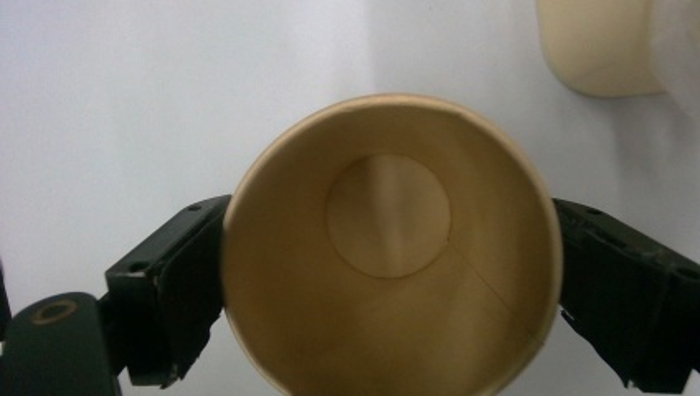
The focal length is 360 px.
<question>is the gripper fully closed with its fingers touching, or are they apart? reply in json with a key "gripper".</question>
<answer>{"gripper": "open, fingers apart"}</answer>
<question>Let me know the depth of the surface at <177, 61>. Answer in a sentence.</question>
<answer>In this image, the depth of the surface at <177, 61> is roughly 163 mm.</answer>
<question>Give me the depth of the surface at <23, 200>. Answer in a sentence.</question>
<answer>The range from the camera to the surface at <23, 200> is 179 mm.</answer>
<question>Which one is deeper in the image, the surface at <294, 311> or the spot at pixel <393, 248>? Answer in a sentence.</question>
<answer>For the spot at pixel <393, 248> versus the surface at <294, 311>, the deeper object is the spot at pixel <393, 248>.</answer>
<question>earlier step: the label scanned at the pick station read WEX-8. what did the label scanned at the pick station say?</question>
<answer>it said WEX-8</answer>
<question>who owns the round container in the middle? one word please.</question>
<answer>unknown</answer>
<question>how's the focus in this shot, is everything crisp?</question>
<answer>no, the image is a bit soft and grainy overall.</answer>
